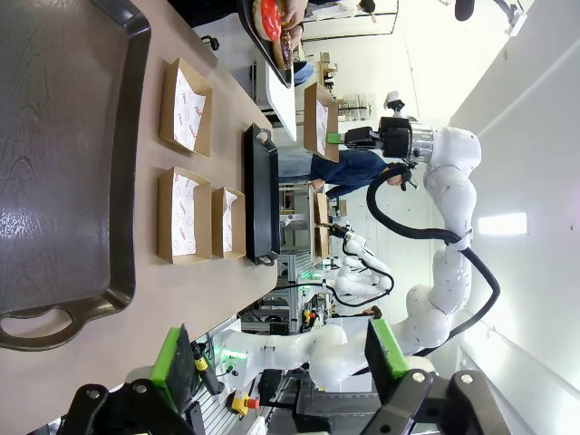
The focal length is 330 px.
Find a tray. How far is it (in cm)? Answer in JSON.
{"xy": [260, 153], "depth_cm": 95.5}
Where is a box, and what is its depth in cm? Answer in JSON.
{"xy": [202, 192], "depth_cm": 59.1}
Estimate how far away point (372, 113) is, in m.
4.620
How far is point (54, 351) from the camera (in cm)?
25.7
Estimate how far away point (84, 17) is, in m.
0.296
